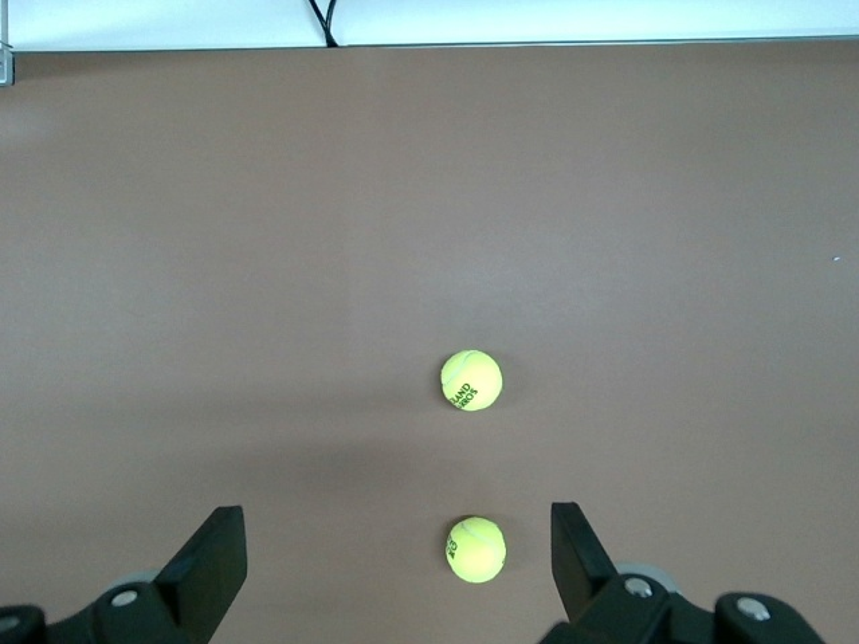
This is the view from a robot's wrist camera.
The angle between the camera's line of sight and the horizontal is 89 deg.
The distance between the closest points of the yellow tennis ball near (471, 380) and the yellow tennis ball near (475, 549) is 4.8 inches.
